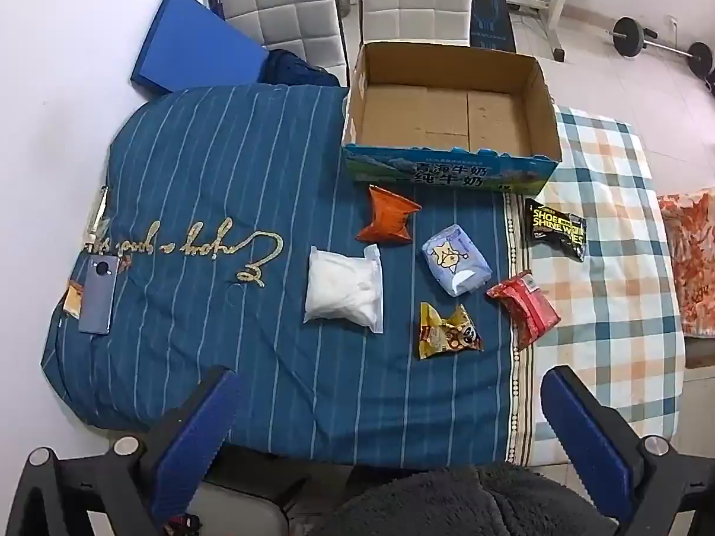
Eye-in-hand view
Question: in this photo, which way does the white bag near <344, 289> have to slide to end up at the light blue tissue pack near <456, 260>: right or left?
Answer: right

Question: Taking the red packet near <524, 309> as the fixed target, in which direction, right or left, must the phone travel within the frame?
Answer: right

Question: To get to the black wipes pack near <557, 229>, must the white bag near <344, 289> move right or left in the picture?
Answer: right

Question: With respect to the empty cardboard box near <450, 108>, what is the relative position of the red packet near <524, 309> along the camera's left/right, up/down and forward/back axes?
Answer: right: 7.7 cm, then down: 36.0 cm, then back: 15.4 cm

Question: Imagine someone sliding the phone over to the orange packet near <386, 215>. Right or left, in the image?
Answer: right

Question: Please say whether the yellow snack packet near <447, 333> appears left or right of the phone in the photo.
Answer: right

